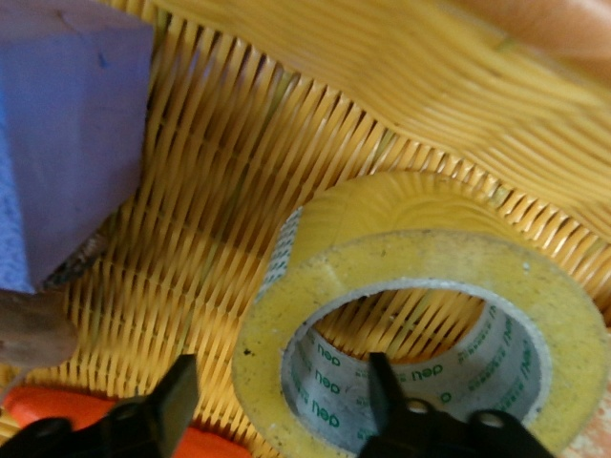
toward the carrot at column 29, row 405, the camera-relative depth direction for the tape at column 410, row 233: farther
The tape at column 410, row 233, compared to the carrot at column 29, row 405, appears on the right side in the image.
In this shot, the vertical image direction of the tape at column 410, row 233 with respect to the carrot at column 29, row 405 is up.
